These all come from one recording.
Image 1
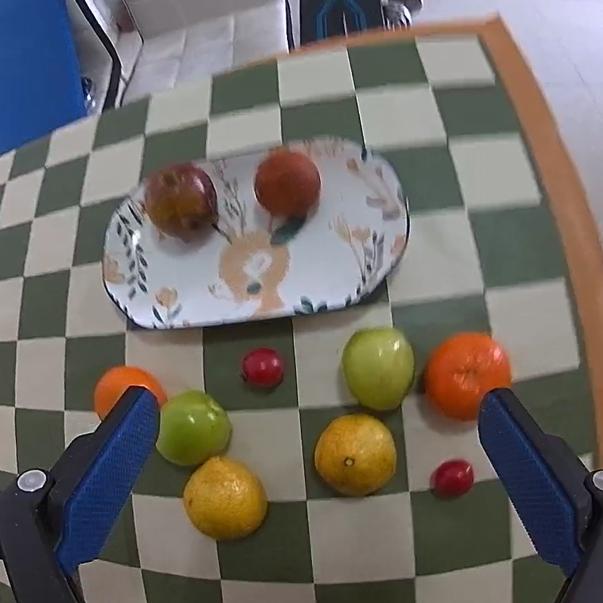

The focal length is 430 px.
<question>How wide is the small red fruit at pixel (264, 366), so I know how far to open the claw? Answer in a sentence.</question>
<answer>To grasp the small red fruit at pixel (264, 366), the gripper must open about 34 millimetres.</answer>
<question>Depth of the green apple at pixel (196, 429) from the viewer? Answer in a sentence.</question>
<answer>Along the camera's viewing axis, the green apple at pixel (196, 429) is 287 millimetres out.</answer>
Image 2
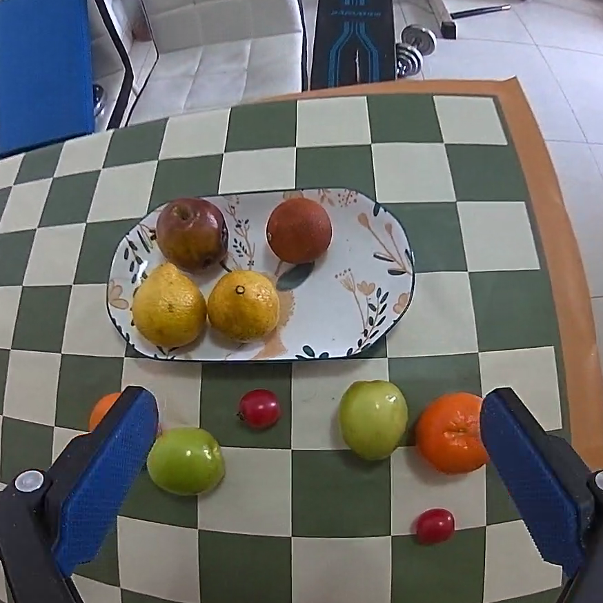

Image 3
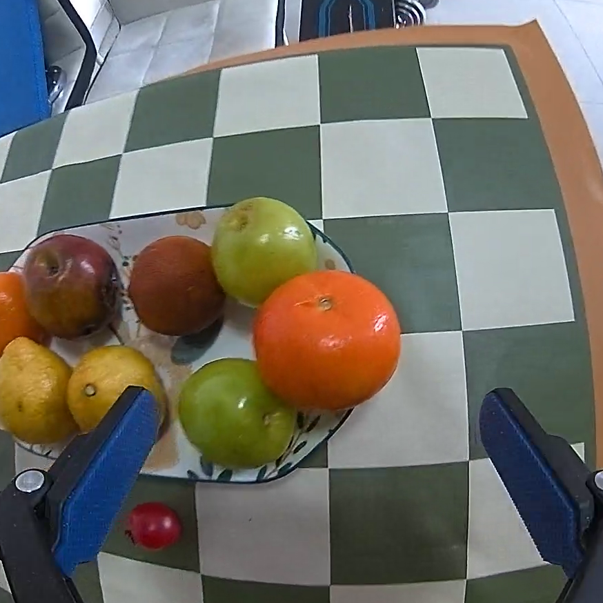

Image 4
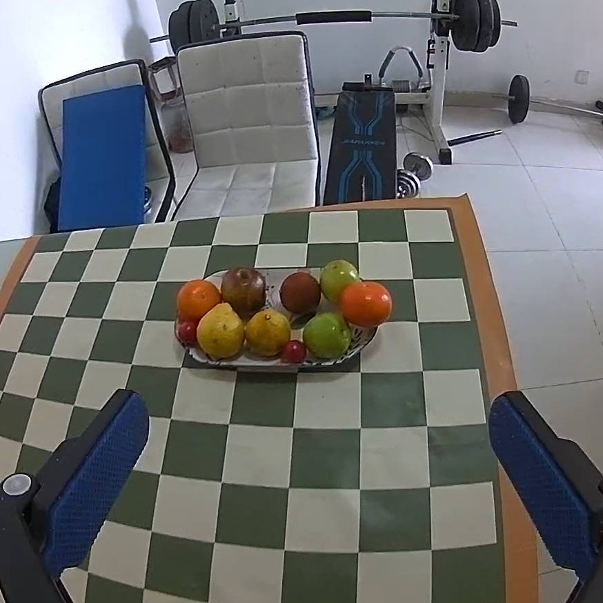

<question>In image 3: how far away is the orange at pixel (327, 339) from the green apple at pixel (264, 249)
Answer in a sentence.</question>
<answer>The straight-line distance between the green apple at pixel (264, 249) and the orange at pixel (327, 339) is 56 millimetres.</answer>
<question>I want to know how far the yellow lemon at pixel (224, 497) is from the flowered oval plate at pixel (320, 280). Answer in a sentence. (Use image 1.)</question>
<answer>Taking depth into account, the yellow lemon at pixel (224, 497) and the flowered oval plate at pixel (320, 280) are 184 millimetres apart.</answer>
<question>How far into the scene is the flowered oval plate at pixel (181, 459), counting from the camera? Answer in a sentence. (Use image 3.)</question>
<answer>The depth at the flowered oval plate at pixel (181, 459) is 214 millimetres.</answer>
